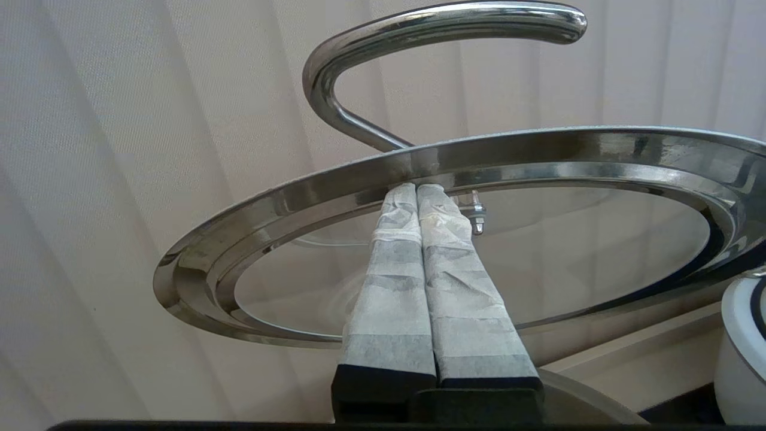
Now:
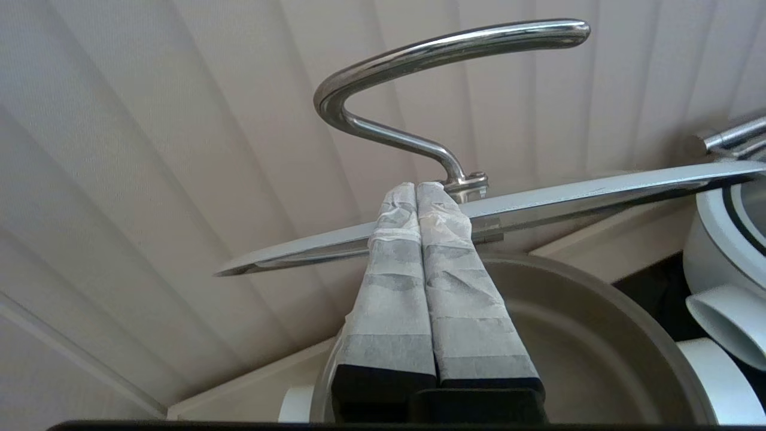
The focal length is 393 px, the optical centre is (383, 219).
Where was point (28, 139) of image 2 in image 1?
[25, 193]
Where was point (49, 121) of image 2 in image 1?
[52, 178]
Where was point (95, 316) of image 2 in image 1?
[25, 404]
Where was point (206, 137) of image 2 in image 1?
[203, 214]
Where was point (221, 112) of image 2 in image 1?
[223, 191]
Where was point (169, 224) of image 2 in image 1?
[143, 301]
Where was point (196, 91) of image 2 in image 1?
[204, 168]
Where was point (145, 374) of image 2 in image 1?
out of view
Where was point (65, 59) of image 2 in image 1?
[87, 124]
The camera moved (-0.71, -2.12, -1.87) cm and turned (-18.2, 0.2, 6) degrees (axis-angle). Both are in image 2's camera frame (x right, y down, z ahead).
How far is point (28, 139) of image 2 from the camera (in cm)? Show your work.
Same point in image 1: (25, 193)
Lens distortion: small
With the camera's turn undone = (25, 193) rotated by (18.2, -0.2, -6) degrees = (-6, 102)
Parallax in y = 102 − 139 = -37 px
Pixels from centre = 102 − 219 = -117 px
Depth = (focal length × move down − pixels from centre × move ahead) ÷ parallax = (393 × (-2.12) − (-117) × (-1.87)) ÷ (-37) = (-833.16 − 218.79) ÷ (-37) = -1051.95 ÷ (-37) = 28.4 cm
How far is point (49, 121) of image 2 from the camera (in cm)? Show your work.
Same point in image 1: (52, 178)
Lens distortion: small
With the camera's turn undone = (52, 178) rotated by (18.2, -0.2, -6) degrees = (15, 82)
Parallax in y = 82 − 121 = -39 px
Pixels from centre = 82 − 219 = -137 px
Depth = (focal length × move down − pixels from centre × move ahead) ÷ parallax = (393 × (-2.12) − (-137) × (-1.87)) ÷ (-39) = (-833.16 − 256.19) ÷ (-39) = -1089.35 ÷ (-39) = 27.9 cm
